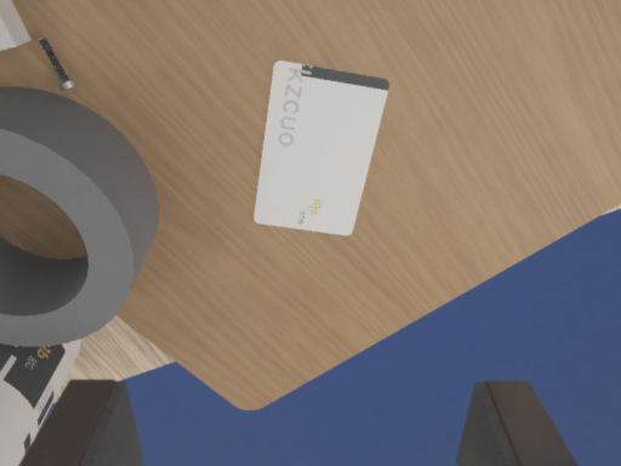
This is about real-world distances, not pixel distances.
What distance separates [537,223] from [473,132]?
0.225 ft

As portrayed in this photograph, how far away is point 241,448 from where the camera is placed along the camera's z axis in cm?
171.3

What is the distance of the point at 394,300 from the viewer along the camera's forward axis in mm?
301

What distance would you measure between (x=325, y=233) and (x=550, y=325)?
4.546 feet

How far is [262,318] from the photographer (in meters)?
0.307

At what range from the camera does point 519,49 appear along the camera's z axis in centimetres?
22.7

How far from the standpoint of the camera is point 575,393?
1.605 m

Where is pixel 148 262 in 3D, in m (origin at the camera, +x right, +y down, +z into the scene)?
(-0.091, 0.017, 0.284)

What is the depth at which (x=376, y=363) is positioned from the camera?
1.516 m

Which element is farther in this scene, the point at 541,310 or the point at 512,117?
the point at 541,310

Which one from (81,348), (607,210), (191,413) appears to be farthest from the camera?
(191,413)

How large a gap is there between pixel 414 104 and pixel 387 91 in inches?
0.59

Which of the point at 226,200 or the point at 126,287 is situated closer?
the point at 126,287

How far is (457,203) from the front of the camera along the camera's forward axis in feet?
0.879

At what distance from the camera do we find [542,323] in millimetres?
1447

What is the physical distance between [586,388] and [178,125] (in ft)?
5.685

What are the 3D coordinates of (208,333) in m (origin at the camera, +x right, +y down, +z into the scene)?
(-0.063, 0.062, 0.312)
